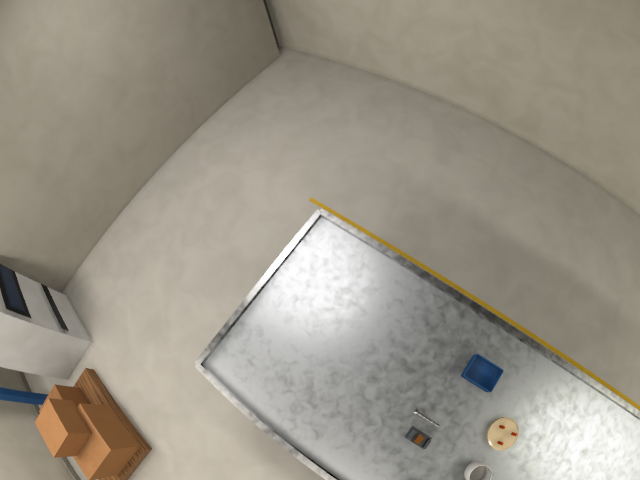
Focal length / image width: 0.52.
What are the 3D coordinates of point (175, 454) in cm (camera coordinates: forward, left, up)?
(242.1, 134.9, -200.2)

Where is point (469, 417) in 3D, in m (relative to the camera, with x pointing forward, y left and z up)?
(1.550, -0.847, -1.005)

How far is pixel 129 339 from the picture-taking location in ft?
9.775

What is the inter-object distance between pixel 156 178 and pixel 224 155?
0.984 metres

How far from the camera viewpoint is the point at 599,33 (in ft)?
5.462

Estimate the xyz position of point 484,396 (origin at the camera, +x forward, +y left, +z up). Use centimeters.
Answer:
(158.3, -94.3, -89.7)

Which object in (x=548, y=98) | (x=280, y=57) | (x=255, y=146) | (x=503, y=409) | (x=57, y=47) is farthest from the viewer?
(x=280, y=57)

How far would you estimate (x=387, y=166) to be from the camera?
3.348m

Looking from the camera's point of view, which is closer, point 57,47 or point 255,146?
point 57,47

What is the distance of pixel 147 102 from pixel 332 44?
255.9 cm

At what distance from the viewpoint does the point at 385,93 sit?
3827mm

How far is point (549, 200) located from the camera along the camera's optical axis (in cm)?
288.3

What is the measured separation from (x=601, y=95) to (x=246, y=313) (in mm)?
3617

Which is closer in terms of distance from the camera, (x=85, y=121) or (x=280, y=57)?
(x=85, y=121)

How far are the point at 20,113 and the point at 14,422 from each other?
3.356 m

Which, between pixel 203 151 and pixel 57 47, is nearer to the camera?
pixel 57 47

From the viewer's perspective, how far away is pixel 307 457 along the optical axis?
62.26 inches

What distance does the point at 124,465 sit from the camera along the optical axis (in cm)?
226.1

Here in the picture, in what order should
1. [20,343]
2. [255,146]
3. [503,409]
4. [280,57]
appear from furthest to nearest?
[280,57] → [255,146] → [20,343] → [503,409]

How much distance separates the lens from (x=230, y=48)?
3736 millimetres

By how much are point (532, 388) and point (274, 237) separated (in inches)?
100.42

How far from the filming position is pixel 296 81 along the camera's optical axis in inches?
164.81

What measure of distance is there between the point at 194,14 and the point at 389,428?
171.06 inches
